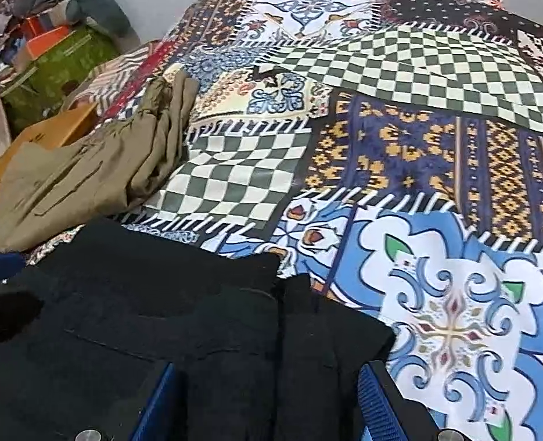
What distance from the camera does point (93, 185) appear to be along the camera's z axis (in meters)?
0.266

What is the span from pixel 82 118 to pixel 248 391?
78.3 centimetres

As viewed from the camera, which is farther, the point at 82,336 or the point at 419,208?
the point at 419,208

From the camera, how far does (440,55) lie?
1.031ft

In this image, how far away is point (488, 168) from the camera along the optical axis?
0.211 metres

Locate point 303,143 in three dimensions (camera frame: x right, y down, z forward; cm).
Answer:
(2.3, -5.6, 25.5)

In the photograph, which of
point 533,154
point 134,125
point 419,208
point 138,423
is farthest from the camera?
point 134,125

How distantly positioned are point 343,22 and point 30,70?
137.5cm

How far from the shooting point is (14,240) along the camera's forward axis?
1.036 feet

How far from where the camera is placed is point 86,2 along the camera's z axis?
1217 mm

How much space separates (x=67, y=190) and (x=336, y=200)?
247 millimetres

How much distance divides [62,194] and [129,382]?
0.247 m

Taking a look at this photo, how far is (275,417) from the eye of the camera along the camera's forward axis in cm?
8.8

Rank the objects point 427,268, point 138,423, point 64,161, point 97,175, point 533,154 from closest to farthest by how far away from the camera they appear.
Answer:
point 138,423 < point 427,268 < point 533,154 < point 97,175 < point 64,161

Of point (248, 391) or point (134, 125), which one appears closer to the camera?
point (248, 391)

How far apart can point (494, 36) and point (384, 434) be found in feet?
1.466

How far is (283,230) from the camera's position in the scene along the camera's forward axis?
0.674ft

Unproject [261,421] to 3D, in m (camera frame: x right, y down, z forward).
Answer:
(-0.003, 0.053, 0.084)

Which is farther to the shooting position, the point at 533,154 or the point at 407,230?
the point at 533,154

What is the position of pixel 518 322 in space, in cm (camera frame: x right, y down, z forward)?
(11.7, 4.3, 13.6)

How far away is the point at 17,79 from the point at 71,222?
149.4 cm

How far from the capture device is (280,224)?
0.683ft

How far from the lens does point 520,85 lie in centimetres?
25.8
